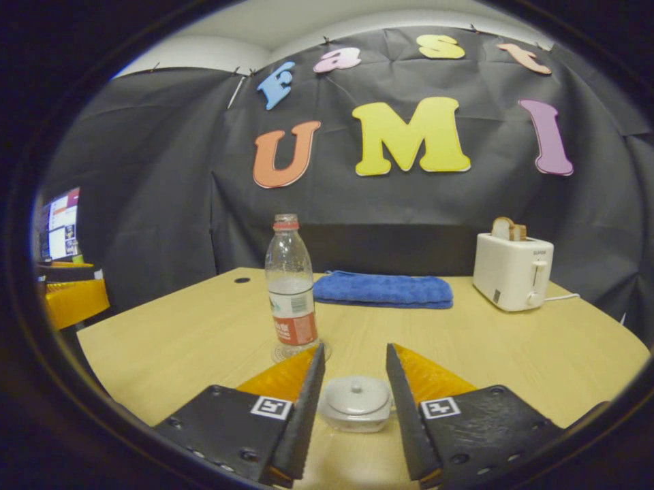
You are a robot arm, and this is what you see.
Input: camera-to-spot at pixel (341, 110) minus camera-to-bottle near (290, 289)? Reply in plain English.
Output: It's 0.431 meters deeper.
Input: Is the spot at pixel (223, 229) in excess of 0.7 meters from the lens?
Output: Yes.
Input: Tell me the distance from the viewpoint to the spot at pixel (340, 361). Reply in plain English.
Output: It's 0.277 meters away.
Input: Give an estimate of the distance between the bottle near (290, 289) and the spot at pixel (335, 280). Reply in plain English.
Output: Straight line: 0.361 meters.
